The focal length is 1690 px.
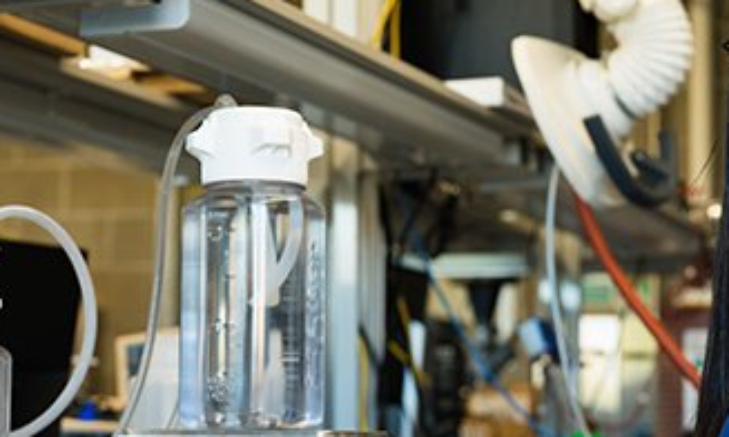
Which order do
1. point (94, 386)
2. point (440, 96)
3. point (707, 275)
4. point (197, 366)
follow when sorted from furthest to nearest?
point (707, 275)
point (94, 386)
point (440, 96)
point (197, 366)

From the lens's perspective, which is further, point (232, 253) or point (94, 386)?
point (94, 386)

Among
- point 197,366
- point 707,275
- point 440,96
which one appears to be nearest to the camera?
point 197,366

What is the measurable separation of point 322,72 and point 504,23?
896 millimetres

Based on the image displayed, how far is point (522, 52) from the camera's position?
2506 millimetres

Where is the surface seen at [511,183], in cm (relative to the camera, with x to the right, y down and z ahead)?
(27, -6, 306)

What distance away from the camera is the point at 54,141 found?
2598 millimetres

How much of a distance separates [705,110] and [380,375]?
363 cm

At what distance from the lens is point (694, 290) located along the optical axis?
532cm

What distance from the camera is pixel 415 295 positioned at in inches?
123

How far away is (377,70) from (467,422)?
189 centimetres

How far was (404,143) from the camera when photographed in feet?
8.31

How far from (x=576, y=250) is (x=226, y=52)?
8.34 ft

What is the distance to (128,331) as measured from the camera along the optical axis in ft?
21.8

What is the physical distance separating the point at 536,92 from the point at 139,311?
4278 mm

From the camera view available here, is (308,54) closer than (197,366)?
No

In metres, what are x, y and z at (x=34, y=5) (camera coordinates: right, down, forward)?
(-0.34, -0.22, 1.76)

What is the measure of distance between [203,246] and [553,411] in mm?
2618

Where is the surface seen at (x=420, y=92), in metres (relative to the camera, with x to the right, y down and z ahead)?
(0.08, -0.17, 2.31)

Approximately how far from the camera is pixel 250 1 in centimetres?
182

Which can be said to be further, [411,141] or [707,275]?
[707,275]

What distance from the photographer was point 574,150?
99.8 inches

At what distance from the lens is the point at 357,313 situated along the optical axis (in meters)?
2.57
